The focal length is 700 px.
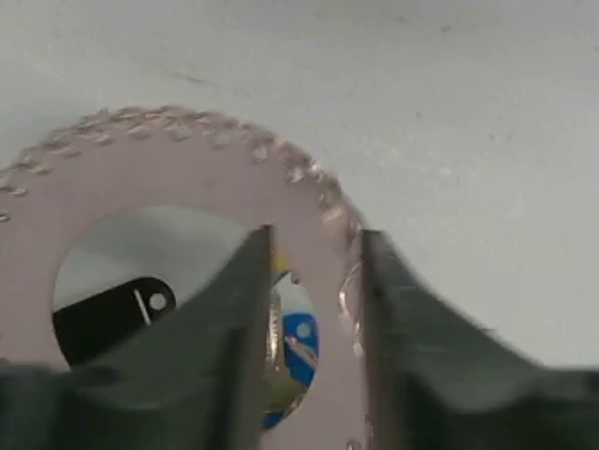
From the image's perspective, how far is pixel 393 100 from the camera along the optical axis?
11.16 inches

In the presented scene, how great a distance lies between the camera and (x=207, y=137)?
0.270m

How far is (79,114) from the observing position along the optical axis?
0.870ft

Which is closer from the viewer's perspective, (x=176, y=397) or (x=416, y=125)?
(x=176, y=397)

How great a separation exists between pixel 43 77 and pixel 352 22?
12.5 centimetres

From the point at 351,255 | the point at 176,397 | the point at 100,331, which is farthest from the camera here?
the point at 351,255

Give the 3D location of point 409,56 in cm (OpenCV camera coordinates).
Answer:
(4.6, -7.1, 28.6)

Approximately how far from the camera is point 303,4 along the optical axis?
0.922ft

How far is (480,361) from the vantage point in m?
0.082

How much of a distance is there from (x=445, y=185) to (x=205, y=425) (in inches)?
8.93

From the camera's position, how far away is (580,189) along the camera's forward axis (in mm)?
293

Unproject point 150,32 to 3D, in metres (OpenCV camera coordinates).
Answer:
(-0.059, -0.076, 0.271)

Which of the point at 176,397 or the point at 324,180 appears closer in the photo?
the point at 176,397

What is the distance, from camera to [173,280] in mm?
264

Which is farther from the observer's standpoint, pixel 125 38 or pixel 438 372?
pixel 125 38

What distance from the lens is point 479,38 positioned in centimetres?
29.1

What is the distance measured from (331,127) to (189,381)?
0.213 meters

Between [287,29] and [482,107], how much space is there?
89 millimetres

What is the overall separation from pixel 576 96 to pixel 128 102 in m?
0.190

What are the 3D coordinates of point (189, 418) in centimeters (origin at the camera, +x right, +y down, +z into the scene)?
(-1.0, 1.7, 6.3)

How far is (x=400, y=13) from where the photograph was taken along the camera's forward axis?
0.287 m

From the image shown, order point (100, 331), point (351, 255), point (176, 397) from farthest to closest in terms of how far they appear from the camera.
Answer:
point (351, 255) → point (100, 331) → point (176, 397)

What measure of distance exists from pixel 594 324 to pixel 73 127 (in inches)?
8.81
